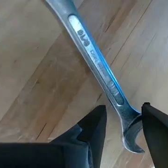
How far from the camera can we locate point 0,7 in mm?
74

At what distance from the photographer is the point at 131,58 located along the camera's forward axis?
9.7cm

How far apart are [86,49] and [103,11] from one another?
0.024m

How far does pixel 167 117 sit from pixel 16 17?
0.090m

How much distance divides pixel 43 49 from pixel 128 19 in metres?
0.054

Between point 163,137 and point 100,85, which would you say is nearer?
point 163,137

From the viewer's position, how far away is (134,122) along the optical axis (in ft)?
0.338

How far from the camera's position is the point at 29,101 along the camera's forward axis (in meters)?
0.084

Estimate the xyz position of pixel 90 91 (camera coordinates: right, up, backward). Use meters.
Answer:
(0.004, -0.005, -0.093)

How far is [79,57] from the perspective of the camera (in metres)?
0.088

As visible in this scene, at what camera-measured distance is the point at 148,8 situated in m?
0.094

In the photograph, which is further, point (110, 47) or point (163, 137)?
point (110, 47)

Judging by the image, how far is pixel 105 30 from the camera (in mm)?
89

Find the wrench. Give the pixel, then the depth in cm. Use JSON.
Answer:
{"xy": [98, 66], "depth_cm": 9.0}

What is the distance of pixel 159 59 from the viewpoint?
0.339ft

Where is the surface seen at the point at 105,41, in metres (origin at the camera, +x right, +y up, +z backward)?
(0.013, 0.026, -0.091)

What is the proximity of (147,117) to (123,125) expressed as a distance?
0.021 metres
